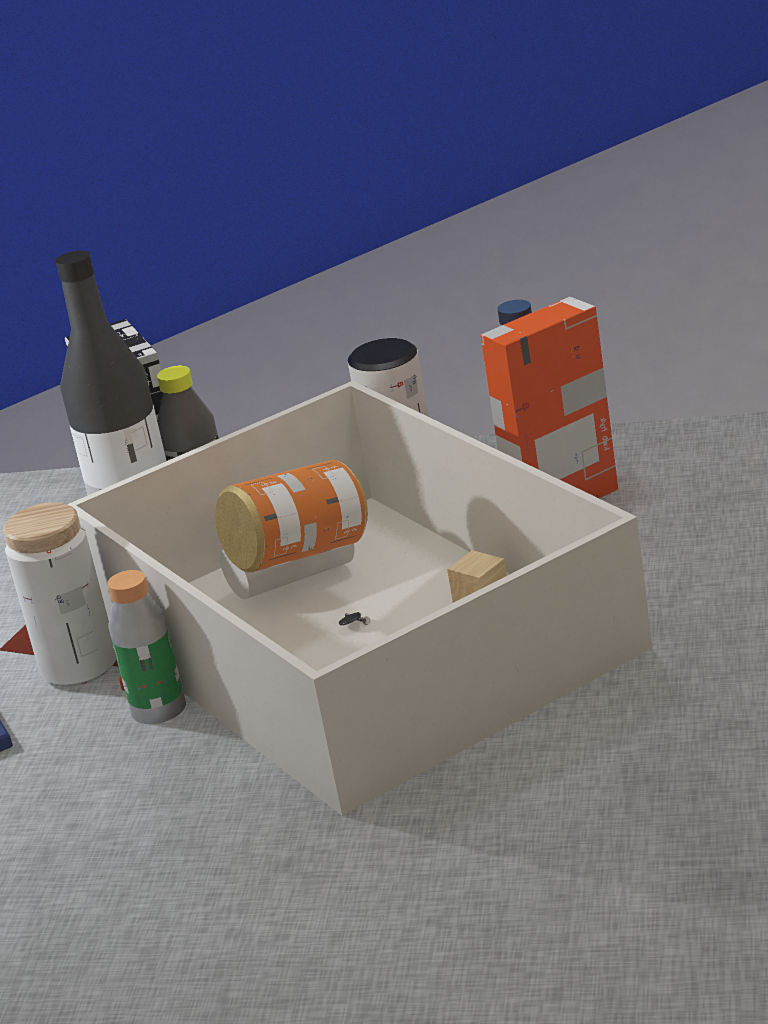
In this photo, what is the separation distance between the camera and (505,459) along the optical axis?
1.746 meters

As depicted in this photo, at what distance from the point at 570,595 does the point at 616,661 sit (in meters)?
0.085

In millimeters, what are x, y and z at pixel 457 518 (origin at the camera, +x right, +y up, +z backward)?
(64, -6, -1853)

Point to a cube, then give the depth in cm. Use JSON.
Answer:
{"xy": [474, 573], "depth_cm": 175.5}

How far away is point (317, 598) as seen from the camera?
1.830 m

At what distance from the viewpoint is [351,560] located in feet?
6.102

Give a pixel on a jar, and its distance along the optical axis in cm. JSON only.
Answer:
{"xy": [59, 594], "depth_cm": 172.5}

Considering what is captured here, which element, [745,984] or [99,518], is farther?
[99,518]

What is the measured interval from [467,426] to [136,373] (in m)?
2.211

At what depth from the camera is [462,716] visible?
158.7 centimetres

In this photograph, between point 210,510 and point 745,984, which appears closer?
point 745,984

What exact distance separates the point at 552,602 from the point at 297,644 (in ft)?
0.862

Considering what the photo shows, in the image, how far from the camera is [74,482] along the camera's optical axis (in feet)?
6.955

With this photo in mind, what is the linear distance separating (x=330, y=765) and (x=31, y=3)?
3.023 metres

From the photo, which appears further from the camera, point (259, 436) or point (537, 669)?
point (259, 436)

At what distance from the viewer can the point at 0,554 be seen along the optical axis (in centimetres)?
200.8

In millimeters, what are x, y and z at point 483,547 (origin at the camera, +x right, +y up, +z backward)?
(86, -31, -1834)

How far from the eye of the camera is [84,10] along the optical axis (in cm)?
429.9

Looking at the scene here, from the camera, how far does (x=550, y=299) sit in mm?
4499
